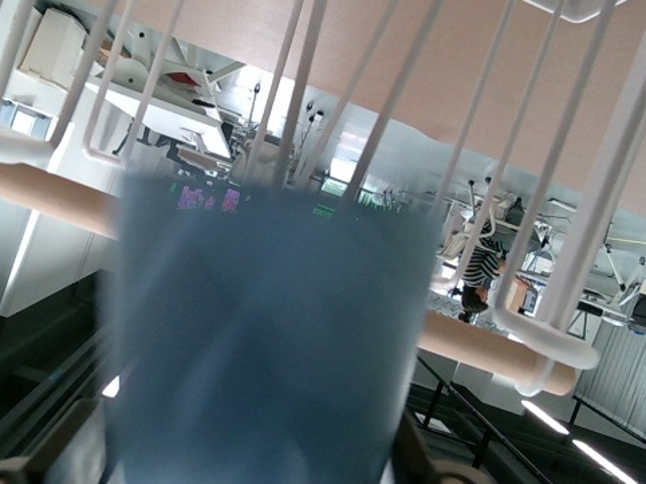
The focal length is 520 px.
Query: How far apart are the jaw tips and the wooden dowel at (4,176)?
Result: 10.7 cm
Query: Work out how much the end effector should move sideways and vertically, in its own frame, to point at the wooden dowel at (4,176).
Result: left: 7.6 cm / up: 7.6 cm
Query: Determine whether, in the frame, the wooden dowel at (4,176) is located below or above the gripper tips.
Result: above
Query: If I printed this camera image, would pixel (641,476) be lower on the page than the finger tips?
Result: yes
